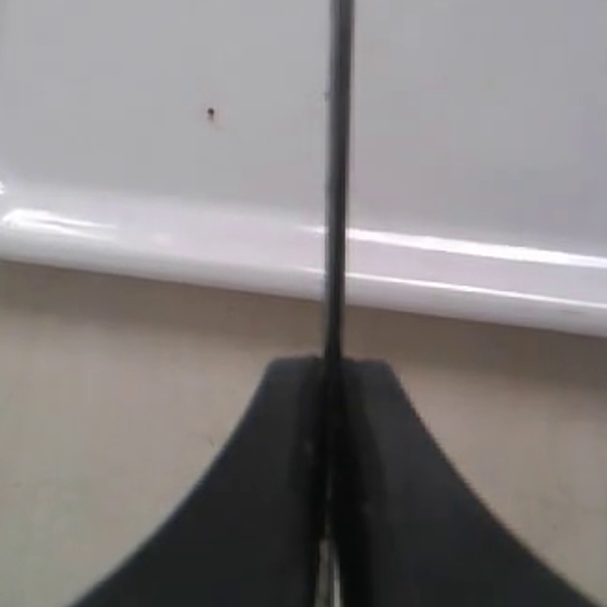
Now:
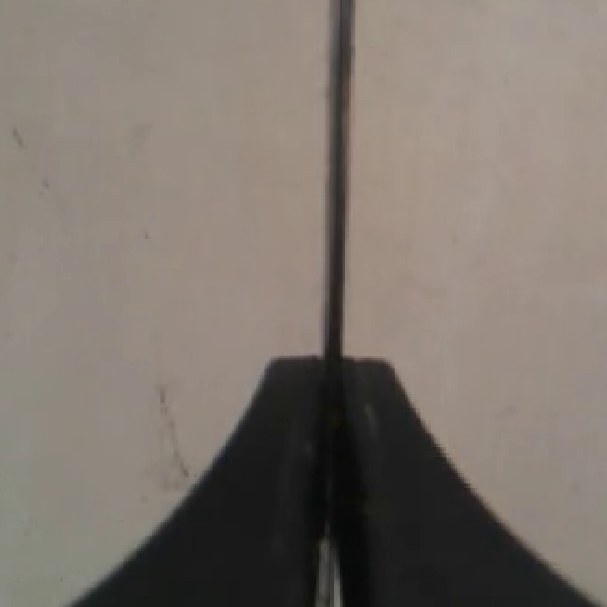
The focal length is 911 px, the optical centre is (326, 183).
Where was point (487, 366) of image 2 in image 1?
out of view
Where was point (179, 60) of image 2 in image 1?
[139, 526]
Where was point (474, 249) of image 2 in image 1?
out of view
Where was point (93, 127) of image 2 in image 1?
[66, 599]
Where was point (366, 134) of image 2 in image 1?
hidden
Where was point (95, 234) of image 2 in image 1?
out of view
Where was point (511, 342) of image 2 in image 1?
out of view
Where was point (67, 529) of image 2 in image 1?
out of view
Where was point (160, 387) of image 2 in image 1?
out of view
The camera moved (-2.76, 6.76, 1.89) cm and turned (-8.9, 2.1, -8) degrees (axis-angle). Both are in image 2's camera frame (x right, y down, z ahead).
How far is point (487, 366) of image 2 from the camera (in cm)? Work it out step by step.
Same point in image 1: out of view, so can't triangulate
Depth ≈ 20.0 cm
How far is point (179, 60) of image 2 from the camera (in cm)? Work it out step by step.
Same point in image 1: (139, 526)
Lens distortion: small
With the camera's turn undone = (139, 526) rotated by (8.9, -2.1, 8) degrees = (78, 345)
Shift in y = 345 - 60 = 285 px
Pixels from centre = 345 - 183 = 162 px
Depth = (focal length * move down - pixels from centre * move ahead) / shift = (911 * 6.76 - 162 * 1.89) / 285 = (6158.36 - 306.18) / 285 = 5852.18 / 285 = 20.5 cm
